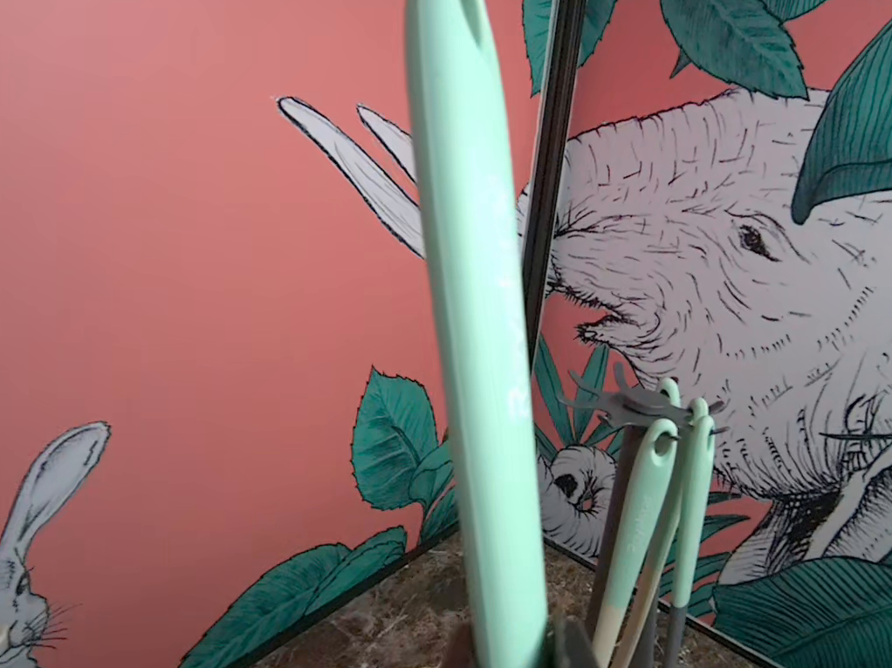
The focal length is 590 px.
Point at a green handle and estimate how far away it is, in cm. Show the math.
Location: (473, 267)
Edge pixels: (446, 397), (529, 388)
Size in pixels = √((529 - 446)² + (397 - 388)²) = 83 px
Physical size ≈ 1.2 cm
Depth = focal length × physical size / size in pixels = 590 × 1.2 / 83 = 8.5 cm
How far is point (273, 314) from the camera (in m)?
0.61
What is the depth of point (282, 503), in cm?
66.7
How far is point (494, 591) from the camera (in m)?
0.09
